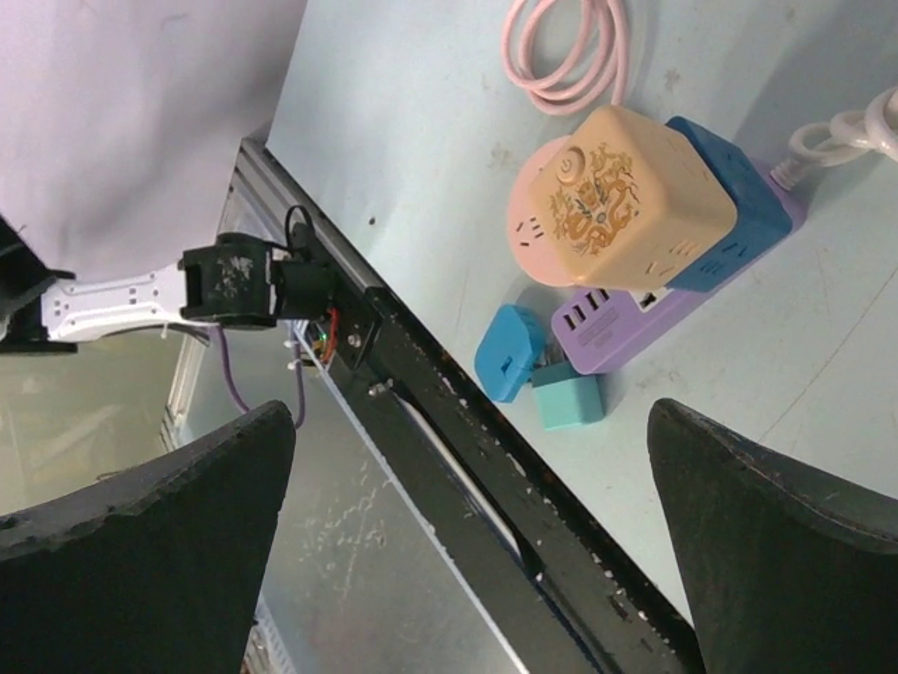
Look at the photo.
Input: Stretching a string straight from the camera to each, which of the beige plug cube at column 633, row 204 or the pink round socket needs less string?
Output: the beige plug cube
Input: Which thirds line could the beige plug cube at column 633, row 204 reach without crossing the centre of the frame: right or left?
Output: right
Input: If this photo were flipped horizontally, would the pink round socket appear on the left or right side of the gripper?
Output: left
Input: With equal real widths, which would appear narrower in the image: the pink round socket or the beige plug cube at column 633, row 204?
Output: the pink round socket
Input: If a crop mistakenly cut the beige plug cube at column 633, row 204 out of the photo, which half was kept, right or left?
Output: left
